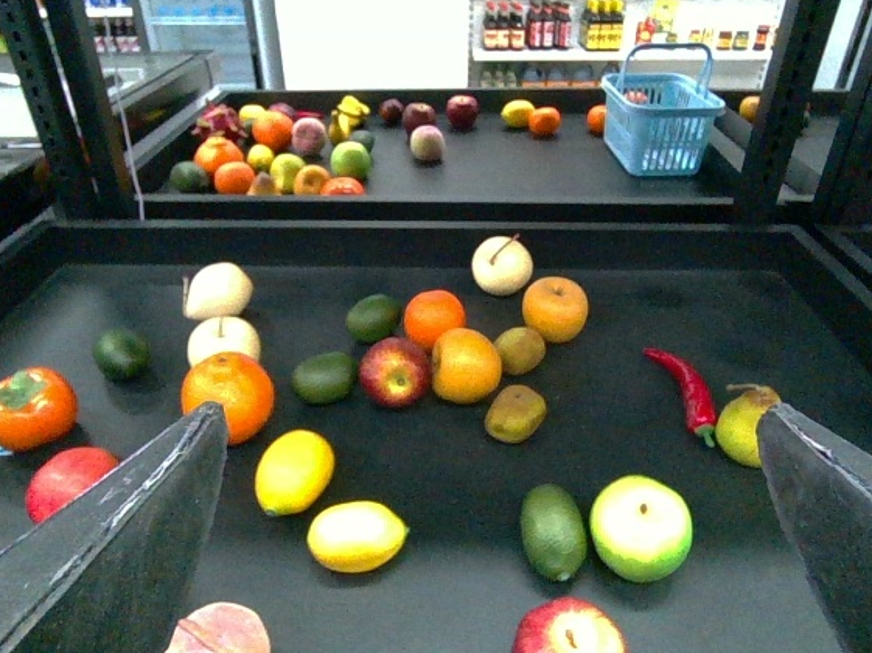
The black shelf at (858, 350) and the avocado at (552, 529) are 53.6 cm apart.
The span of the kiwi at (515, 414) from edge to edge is 5.6 cm.
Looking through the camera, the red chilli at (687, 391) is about 71.8 cm away.
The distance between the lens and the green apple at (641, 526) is 51.7 cm.
